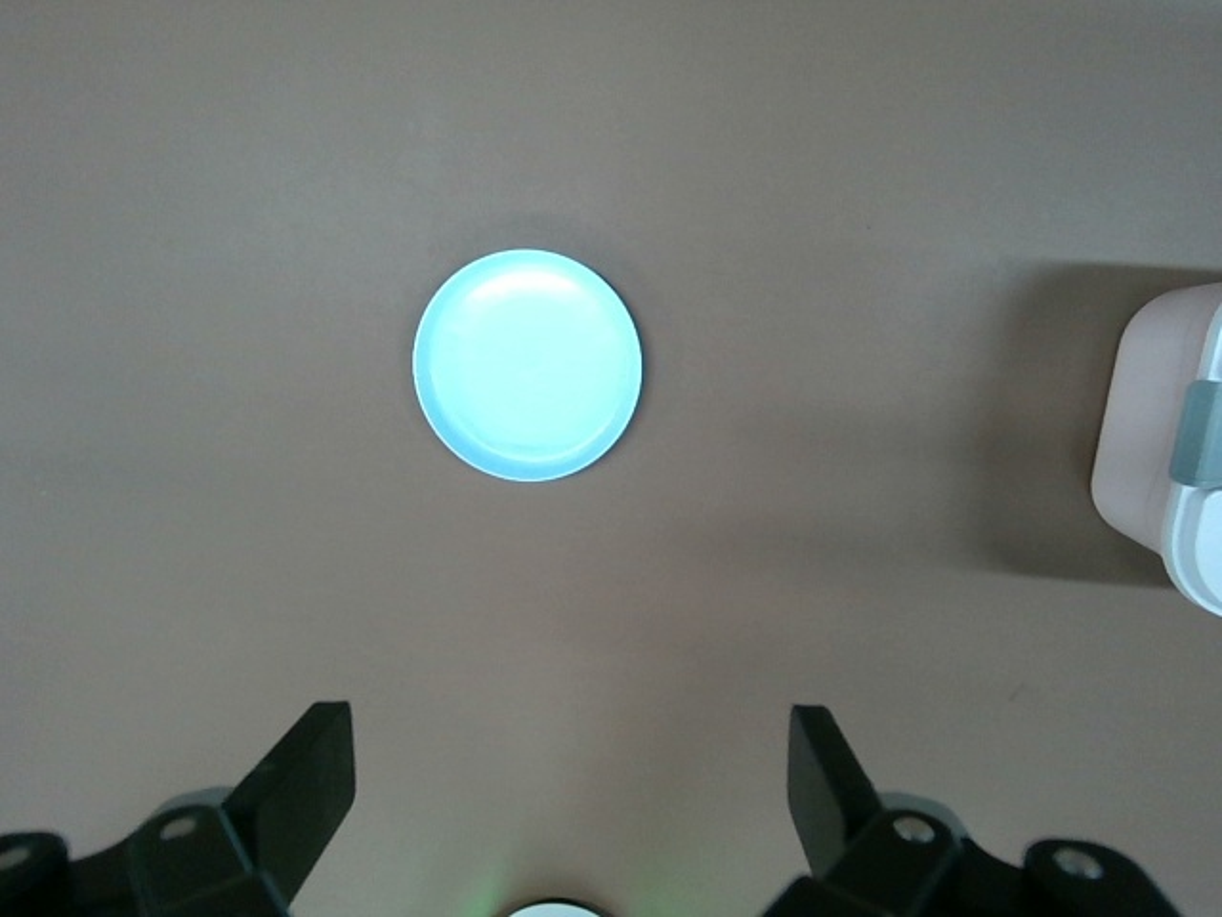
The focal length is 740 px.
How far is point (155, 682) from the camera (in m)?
0.687
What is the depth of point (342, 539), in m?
0.648
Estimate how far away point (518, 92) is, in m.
0.567
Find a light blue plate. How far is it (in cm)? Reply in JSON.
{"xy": [527, 344], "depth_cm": 60.0}
